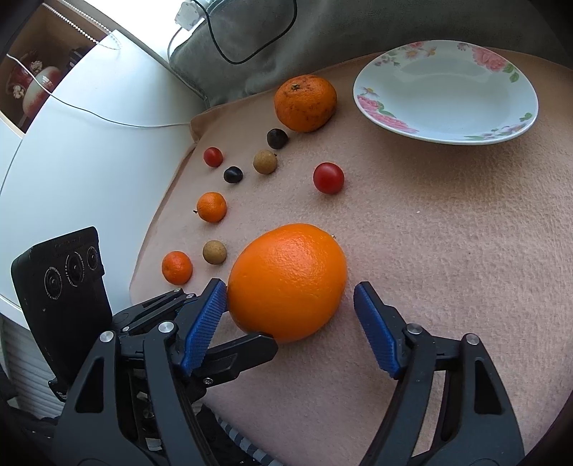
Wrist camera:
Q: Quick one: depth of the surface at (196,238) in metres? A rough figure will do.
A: Depth: 0.27 metres.
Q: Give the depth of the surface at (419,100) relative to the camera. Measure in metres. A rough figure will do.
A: Its depth is about 0.15 metres.
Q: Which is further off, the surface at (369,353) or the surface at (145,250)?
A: The more distant is the surface at (145,250).
